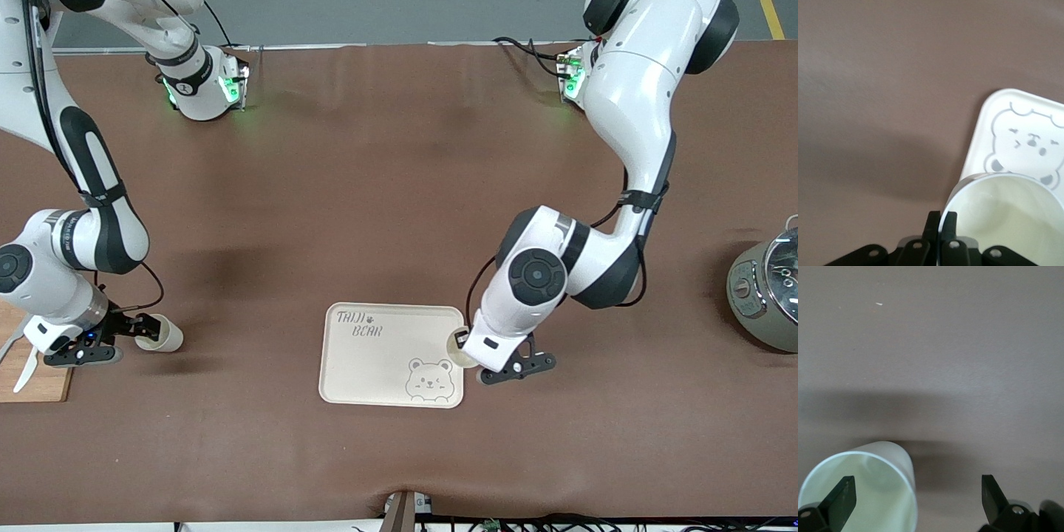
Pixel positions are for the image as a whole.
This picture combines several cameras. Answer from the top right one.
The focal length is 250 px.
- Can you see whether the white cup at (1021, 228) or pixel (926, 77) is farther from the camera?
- Pixel (926, 77) sits farther back.
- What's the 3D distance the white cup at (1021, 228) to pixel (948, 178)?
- Somewhere around 4.7 inches.
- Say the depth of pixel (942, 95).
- About 11.2 inches from the camera.
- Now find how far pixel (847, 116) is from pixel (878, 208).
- Somewhere around 4.4 inches.
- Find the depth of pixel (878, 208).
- About 11.8 inches from the camera.
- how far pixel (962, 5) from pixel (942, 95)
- Estimated: 3.9 inches.
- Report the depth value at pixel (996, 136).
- Close to 11.0 inches.
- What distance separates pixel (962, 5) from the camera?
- About 10.8 inches.
